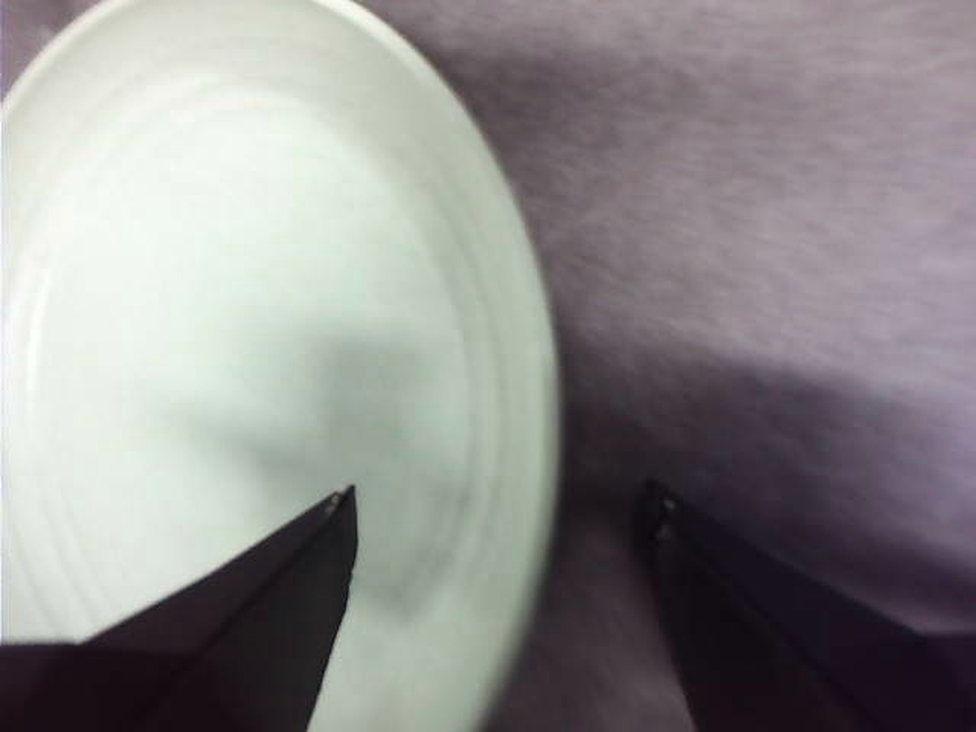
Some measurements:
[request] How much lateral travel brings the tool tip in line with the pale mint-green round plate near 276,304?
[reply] Roughly 5.6 centimetres left for the pale mint-green round plate near 276,304.
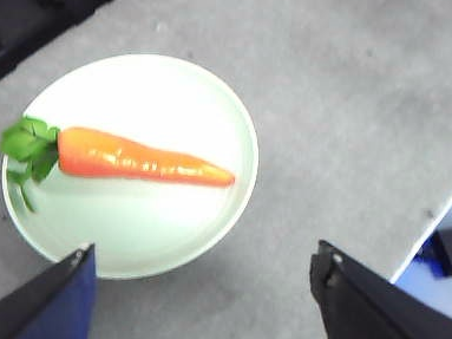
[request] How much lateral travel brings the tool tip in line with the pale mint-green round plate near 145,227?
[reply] Roughly 4.8 centimetres left for the pale mint-green round plate near 145,227.
